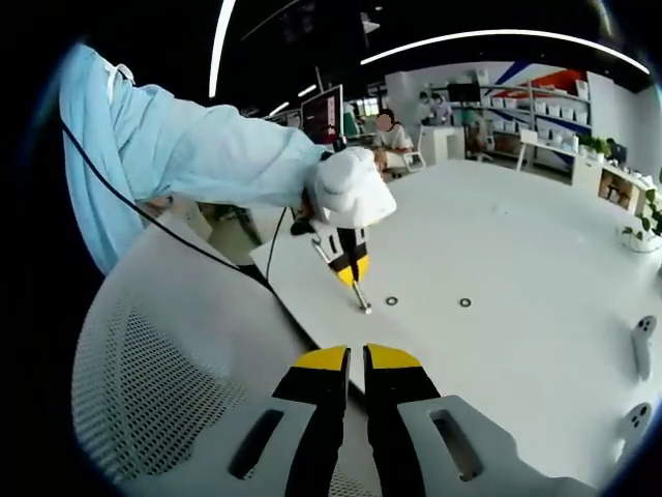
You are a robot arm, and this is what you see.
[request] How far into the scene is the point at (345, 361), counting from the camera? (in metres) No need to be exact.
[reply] 0.09 m
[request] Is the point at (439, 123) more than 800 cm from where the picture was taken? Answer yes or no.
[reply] no
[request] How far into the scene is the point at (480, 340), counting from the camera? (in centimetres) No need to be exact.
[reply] 24 cm
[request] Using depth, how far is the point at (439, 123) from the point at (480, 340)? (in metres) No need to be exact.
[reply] 4.49 m
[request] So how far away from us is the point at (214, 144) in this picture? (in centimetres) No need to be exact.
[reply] 18 cm
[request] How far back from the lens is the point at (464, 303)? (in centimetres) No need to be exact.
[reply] 31 cm
